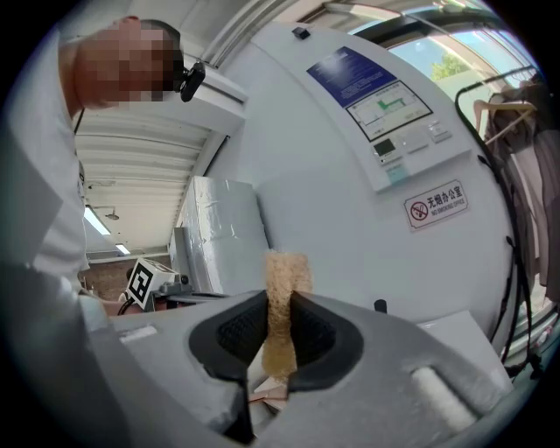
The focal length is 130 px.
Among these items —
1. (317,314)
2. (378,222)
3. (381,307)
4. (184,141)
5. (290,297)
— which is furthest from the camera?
(184,141)

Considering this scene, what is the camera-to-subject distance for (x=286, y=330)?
0.09 metres

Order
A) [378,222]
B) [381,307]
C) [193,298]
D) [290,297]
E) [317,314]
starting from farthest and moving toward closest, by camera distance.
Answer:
1. [378,222]
2. [381,307]
3. [193,298]
4. [290,297]
5. [317,314]

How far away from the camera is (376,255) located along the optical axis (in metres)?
0.44

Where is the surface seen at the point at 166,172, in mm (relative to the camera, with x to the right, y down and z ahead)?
(-1659, -740, 1477)

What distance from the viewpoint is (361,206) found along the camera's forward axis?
1.567 ft

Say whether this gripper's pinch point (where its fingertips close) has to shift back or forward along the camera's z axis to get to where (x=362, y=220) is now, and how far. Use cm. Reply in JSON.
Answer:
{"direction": "forward", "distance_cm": 37.1}

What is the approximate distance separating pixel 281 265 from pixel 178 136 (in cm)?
179.2

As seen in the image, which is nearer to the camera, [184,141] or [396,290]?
[396,290]

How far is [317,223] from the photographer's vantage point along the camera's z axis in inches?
23.72

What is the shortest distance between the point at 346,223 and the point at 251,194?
0.57 m

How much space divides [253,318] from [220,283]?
1.677ft

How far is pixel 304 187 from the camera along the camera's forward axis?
2.092ft

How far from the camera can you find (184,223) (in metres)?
0.79

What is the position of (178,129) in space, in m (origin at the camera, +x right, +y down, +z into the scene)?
(-1.079, -0.998, 0.996)

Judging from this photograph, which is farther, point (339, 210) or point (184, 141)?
point (184, 141)

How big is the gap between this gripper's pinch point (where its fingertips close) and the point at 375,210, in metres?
0.51

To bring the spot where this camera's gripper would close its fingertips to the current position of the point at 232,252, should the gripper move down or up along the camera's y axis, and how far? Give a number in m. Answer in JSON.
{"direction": "down", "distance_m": 0.078}

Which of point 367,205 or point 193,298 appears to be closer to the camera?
point 193,298

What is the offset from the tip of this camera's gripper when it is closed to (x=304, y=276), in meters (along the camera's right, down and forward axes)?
(0.026, -0.007, 0.004)

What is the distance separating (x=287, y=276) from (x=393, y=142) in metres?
0.57

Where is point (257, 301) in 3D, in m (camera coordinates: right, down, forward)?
(-0.017, 0.055, 0.085)

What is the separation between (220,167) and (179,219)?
6.679 feet

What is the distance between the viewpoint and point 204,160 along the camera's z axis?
134.2 centimetres

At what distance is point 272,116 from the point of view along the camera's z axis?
0.76 meters

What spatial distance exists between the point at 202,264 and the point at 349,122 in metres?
0.88

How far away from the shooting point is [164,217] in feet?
8.30
